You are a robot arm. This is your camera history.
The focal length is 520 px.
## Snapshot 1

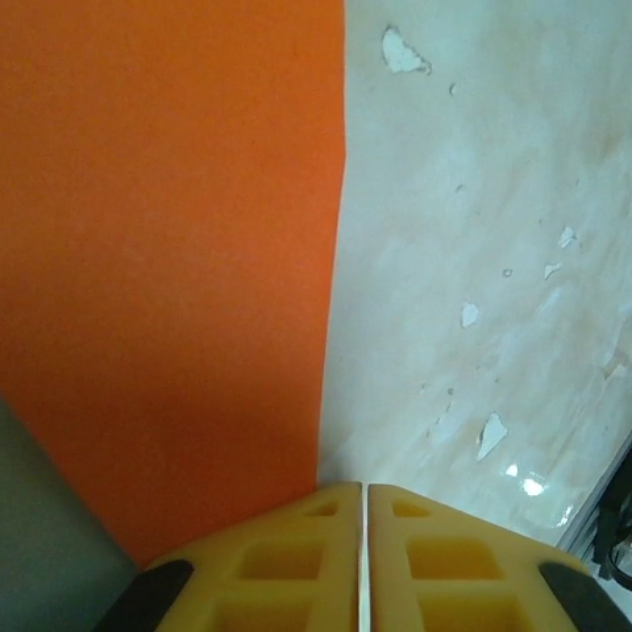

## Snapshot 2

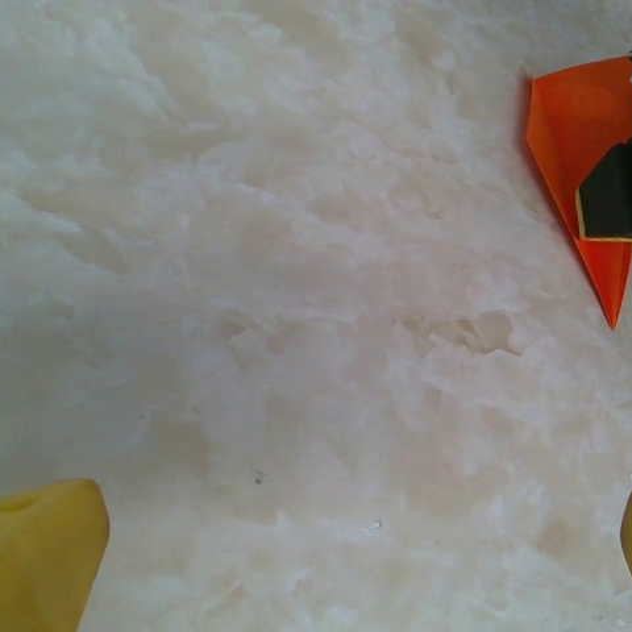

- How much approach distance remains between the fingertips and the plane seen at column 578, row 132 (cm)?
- Roughly 32.4 cm.
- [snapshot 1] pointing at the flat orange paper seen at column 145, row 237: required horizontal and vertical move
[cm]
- The move is 2.4 cm to the left and 5.5 cm up.
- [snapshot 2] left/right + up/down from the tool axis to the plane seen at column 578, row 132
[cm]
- The offset is 15.4 cm to the right and 3.1 cm up.
